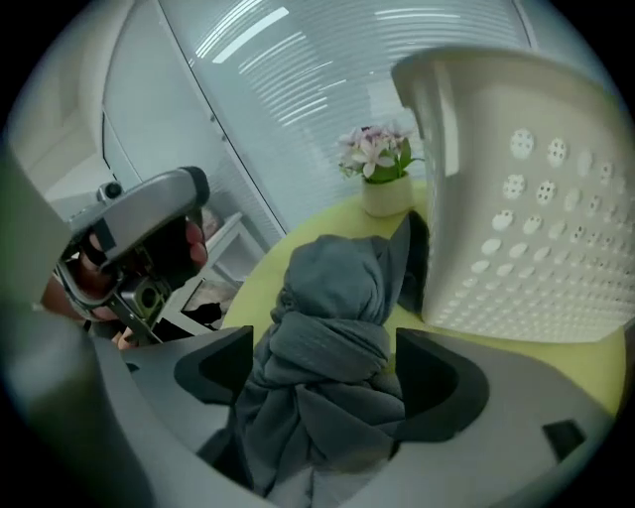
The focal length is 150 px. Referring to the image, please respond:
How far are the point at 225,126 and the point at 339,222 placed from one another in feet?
1.933

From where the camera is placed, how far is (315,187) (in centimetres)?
56.9

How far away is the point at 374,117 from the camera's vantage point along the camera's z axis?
0.339 m

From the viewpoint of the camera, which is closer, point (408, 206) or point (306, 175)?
point (408, 206)

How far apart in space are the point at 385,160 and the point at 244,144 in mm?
549

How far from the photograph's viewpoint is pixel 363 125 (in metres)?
0.365

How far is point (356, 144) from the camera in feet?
0.793

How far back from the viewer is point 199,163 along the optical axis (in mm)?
555

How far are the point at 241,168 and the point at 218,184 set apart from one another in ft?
0.671

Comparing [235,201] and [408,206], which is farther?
[235,201]

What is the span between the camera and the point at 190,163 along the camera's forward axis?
562mm

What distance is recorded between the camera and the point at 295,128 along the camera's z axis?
1.363 ft

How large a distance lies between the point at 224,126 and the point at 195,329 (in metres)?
0.798

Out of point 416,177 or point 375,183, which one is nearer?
point 375,183

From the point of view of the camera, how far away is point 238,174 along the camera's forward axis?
0.565m

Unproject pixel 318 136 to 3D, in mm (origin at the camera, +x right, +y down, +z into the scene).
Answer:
(2, -383, 422)

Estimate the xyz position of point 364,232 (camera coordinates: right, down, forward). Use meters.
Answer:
(0.102, -0.044, 0.322)
